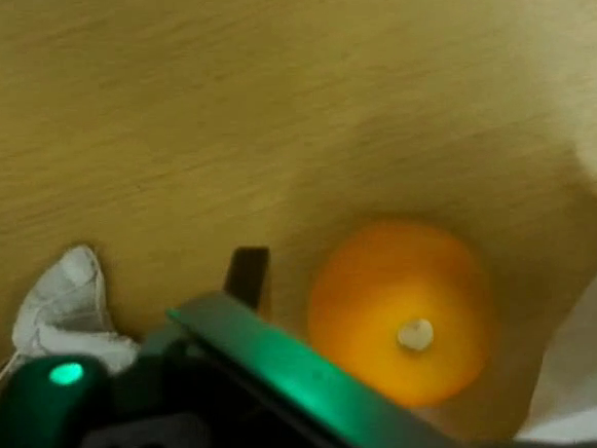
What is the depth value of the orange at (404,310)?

Approximately 27.8 cm.

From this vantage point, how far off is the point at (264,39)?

Approximately 30.0 cm.

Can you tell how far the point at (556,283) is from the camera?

Approximately 33.5 cm.

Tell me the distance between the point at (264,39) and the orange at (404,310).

Approximately 12.0 cm.

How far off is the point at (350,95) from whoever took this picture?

Approximately 30.7 cm.

